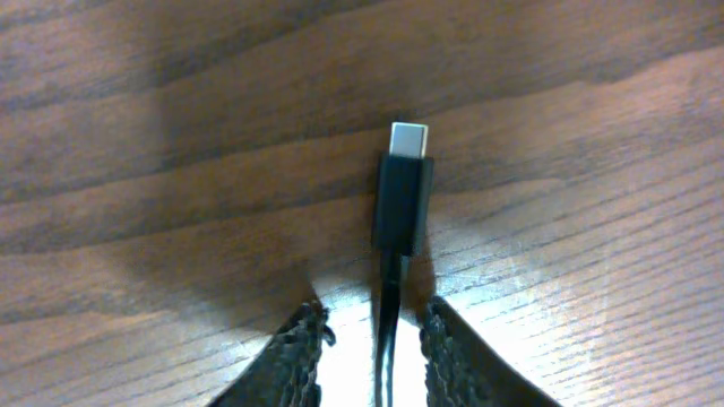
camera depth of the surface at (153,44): 7.6 centimetres
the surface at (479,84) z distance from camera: 8.2 centimetres
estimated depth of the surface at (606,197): 9.3 centimetres
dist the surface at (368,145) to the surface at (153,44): 5.0 centimetres
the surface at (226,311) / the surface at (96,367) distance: 3.9 centimetres
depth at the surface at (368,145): 8.5 centimetres
